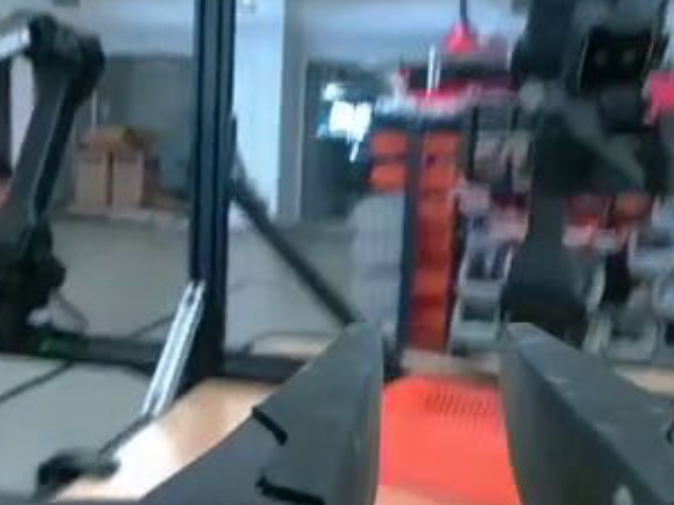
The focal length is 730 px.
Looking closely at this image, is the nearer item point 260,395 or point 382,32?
point 260,395

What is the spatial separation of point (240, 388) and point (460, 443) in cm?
28.0

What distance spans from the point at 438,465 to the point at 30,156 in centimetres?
54.9

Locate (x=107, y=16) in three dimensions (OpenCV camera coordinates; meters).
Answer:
(-1.350, -1.388, 4.297)

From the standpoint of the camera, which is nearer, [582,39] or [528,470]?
[528,470]

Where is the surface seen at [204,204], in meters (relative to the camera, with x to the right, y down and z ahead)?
(-0.142, -0.052, 0.789)

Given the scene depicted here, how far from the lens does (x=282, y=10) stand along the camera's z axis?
418.8cm

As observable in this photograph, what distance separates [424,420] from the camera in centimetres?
63.8

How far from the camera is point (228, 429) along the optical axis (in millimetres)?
691

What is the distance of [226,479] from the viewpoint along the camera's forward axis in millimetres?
62

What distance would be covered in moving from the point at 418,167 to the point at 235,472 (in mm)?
2658

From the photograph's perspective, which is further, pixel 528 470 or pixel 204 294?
pixel 204 294

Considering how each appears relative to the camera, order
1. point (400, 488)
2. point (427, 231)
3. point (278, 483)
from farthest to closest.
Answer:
point (427, 231)
point (400, 488)
point (278, 483)

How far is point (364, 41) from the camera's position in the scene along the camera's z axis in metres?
4.139

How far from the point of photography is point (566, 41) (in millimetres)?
471

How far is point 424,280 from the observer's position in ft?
8.779

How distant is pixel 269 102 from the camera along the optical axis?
13.904ft

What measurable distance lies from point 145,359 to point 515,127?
0.556m

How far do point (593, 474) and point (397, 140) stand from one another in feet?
8.945

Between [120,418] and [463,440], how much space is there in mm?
323

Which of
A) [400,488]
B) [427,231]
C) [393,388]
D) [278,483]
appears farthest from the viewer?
[427,231]

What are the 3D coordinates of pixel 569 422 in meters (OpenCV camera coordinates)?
(0.025, 0.018, 0.077)

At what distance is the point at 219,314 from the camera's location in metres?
0.813
